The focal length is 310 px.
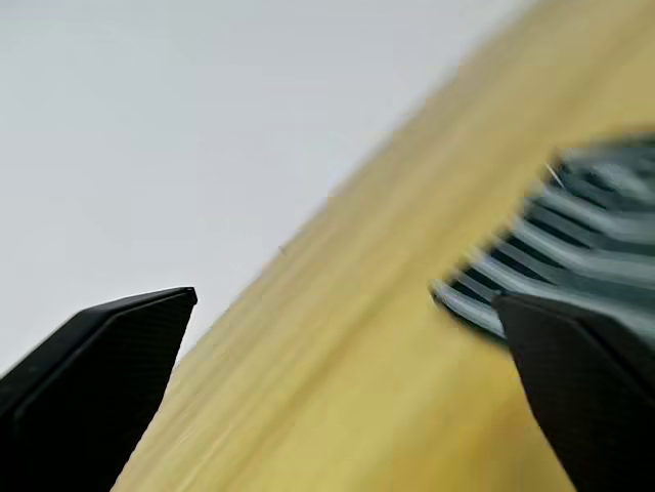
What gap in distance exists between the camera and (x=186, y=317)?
0.305ft

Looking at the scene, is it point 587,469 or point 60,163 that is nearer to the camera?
point 587,469

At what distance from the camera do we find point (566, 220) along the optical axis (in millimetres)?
246

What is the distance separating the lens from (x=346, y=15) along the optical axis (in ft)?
2.153

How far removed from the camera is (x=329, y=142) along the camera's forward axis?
0.708 m

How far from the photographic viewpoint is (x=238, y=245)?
2.331 ft

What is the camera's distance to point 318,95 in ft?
2.229

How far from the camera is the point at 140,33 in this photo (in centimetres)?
58.5

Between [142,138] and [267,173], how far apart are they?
249mm

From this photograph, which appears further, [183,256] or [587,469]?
[183,256]

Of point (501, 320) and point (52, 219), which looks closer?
point (501, 320)

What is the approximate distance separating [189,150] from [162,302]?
2.182 feet

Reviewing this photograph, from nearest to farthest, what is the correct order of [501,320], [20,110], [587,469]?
[587,469] → [501,320] → [20,110]

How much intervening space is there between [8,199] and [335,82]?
69.4cm

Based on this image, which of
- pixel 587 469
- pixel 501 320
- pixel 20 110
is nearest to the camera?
pixel 587 469

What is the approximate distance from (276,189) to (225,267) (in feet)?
0.702

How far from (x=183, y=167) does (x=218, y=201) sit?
3.67 inches

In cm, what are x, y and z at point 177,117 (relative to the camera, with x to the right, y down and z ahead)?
(-31.3, -30.0, 62.6)

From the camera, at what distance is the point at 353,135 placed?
2.349 ft

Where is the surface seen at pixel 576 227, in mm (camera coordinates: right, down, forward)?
(187, -30, 238)

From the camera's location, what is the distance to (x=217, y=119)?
644 mm

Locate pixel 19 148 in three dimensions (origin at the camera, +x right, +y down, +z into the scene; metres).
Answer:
(-0.590, -0.223, 0.575)

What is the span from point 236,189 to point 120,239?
0.260 m
